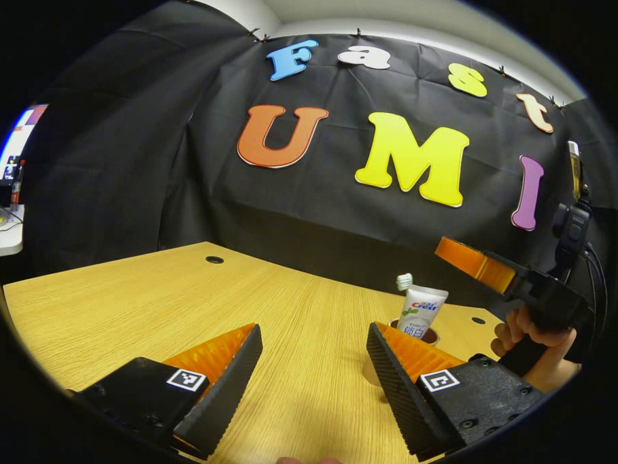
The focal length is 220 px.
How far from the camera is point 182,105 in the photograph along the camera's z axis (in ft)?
1.833

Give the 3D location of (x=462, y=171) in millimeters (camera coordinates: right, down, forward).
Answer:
(494, -232, 552)

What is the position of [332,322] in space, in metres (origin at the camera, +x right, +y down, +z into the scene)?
(0.042, 0.190, 0.371)

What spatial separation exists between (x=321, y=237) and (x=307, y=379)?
490 mm

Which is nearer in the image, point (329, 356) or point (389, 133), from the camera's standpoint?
point (329, 356)

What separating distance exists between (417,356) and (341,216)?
0.571 metres

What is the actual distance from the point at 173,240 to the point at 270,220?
0.392 meters

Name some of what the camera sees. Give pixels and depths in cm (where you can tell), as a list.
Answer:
- toothbrush (404,281)
- toothpaste (422,309): 19.4 cm
- cup (434,338)

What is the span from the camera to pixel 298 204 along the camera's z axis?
662 millimetres

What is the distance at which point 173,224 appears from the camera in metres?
0.690

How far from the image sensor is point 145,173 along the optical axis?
0.534m

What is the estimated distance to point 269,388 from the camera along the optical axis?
175 millimetres

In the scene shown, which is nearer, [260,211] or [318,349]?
[318,349]

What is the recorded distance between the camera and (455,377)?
0.055 meters

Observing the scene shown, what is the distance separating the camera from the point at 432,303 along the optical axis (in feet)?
0.626

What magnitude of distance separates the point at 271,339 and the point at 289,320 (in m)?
0.072

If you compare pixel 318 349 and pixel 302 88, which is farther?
pixel 302 88

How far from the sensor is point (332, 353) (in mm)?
268
